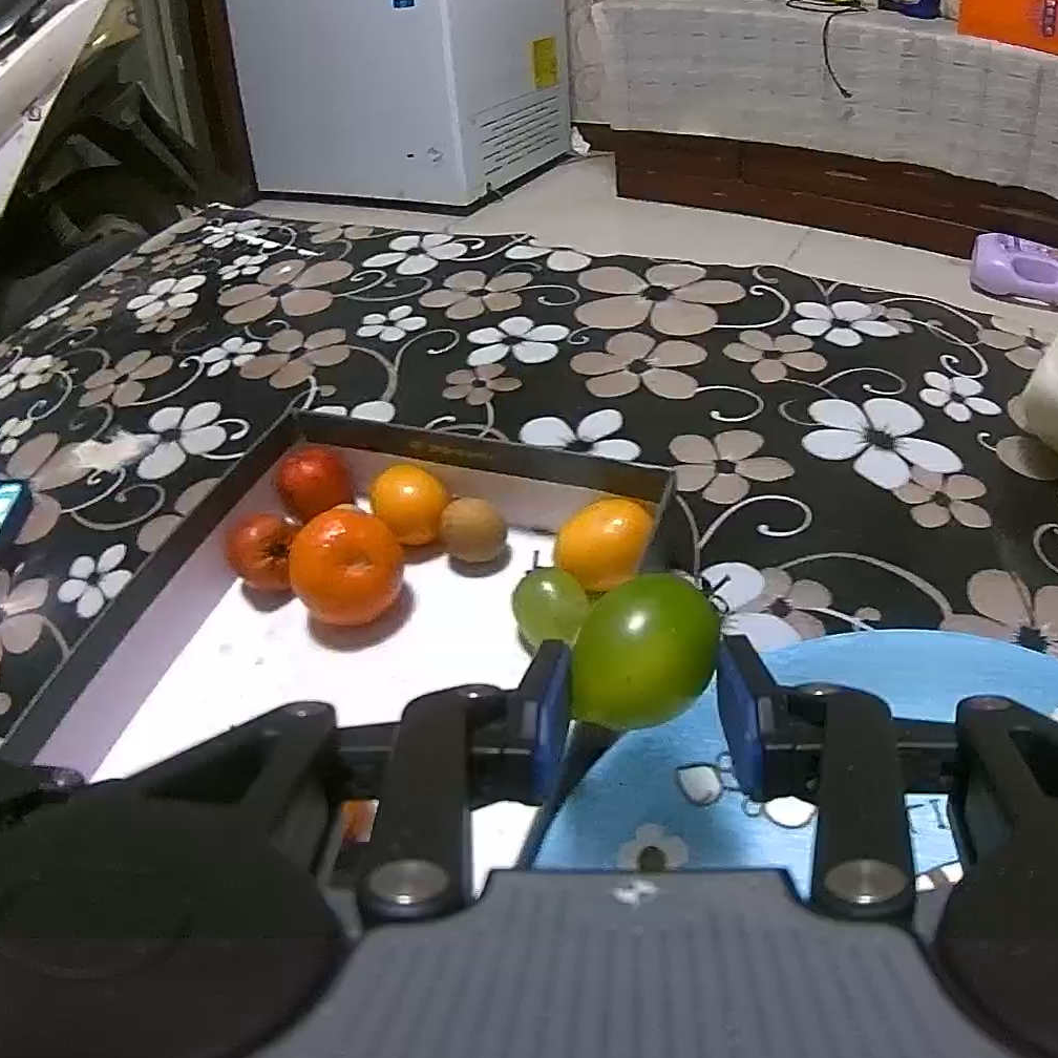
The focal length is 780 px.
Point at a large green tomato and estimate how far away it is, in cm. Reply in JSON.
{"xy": [647, 643], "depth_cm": 13.4}
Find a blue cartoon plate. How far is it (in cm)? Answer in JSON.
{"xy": [664, 790], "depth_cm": 20.5}
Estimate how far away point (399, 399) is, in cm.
39.9
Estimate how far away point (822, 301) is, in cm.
47.0
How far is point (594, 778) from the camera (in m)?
0.193
